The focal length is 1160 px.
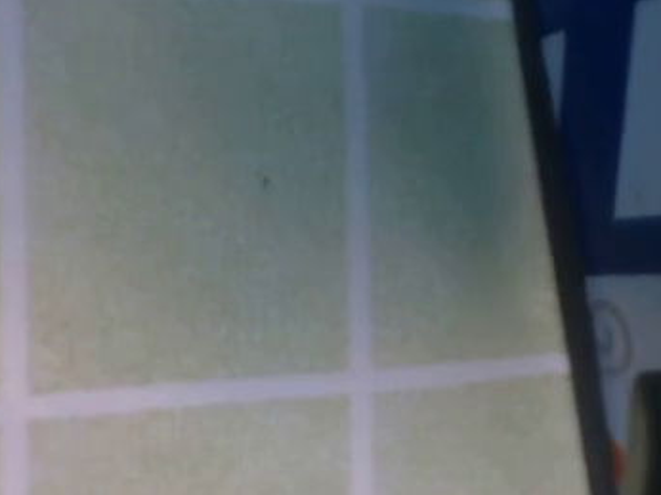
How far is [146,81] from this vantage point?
137 mm

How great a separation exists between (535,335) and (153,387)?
51 millimetres

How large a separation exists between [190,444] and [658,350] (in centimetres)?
5.9

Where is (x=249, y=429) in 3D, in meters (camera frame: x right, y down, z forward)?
(-0.010, 0.022, 0.139)

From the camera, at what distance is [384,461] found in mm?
146

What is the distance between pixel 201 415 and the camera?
0.137m

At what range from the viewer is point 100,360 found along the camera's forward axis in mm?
133

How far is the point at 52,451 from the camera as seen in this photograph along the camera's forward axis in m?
0.131

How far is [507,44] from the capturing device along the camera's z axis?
15.5cm

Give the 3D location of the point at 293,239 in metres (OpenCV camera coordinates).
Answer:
(-0.005, -0.001, 0.142)

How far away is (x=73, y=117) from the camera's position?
0.133 m

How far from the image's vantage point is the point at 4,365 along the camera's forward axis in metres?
0.130

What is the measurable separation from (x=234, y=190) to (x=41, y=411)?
3.3 centimetres

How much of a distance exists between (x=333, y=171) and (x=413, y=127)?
0.042ft

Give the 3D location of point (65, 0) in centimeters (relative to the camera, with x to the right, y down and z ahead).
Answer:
(-3.0, -2.8, 13.4)

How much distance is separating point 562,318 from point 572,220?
0.013m

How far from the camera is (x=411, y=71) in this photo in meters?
0.149

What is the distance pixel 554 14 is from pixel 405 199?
0.032 m
